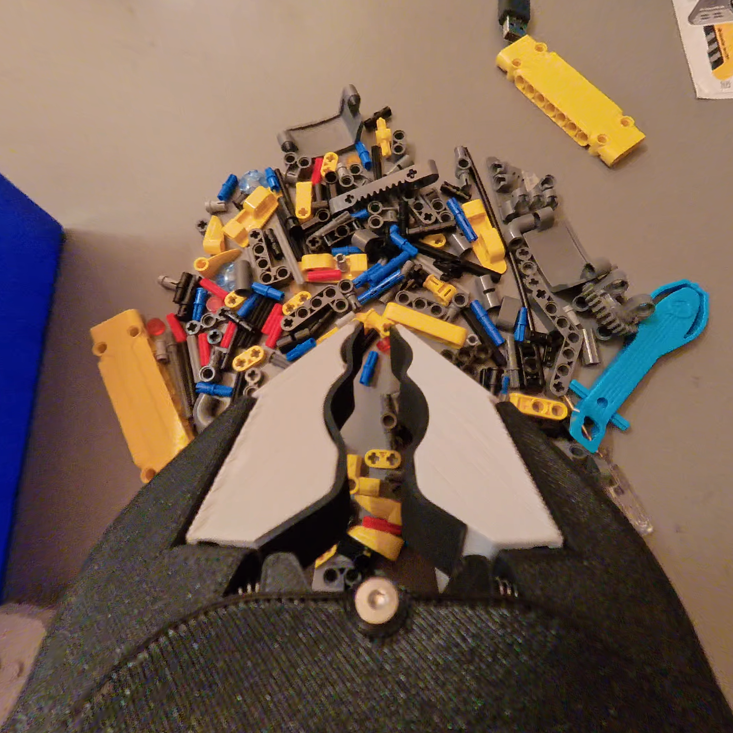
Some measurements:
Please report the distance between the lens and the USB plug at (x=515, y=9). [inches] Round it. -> About 8 in from the camera.
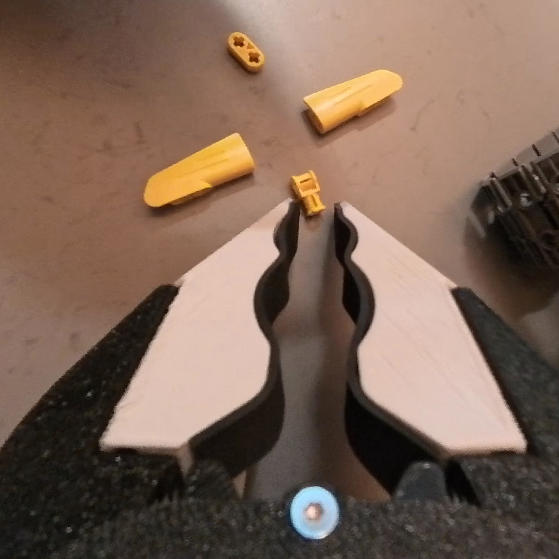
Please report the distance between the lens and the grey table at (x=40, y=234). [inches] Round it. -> About 6 in from the camera.
